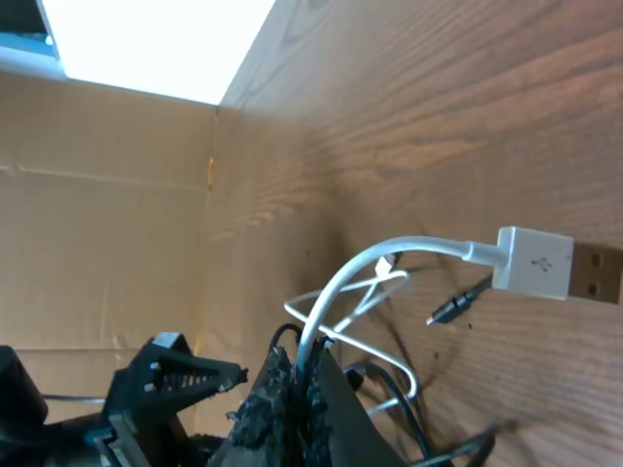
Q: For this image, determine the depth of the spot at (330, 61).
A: 0.422 metres.
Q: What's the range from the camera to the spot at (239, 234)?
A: 0.715 metres.
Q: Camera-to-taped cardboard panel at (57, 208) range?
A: 0.879 metres.
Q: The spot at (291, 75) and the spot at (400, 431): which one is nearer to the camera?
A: The spot at (400, 431).
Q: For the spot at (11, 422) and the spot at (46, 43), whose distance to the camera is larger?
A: The spot at (46, 43).
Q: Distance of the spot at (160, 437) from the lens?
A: 0.310 metres.
